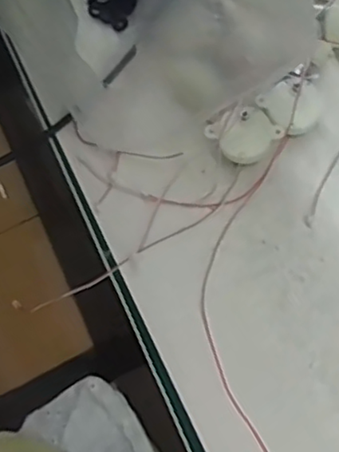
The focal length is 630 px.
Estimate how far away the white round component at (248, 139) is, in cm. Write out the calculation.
Edges: (224, 112), (263, 159)
Physical size ≈ 3.6 cm
Size in pixels = √((263 - 224)² + (159 - 112)²) = 61 px
Distance = focal length · physical size / size in pixels = 630 · 3.6 / 61 = 37.2 cm
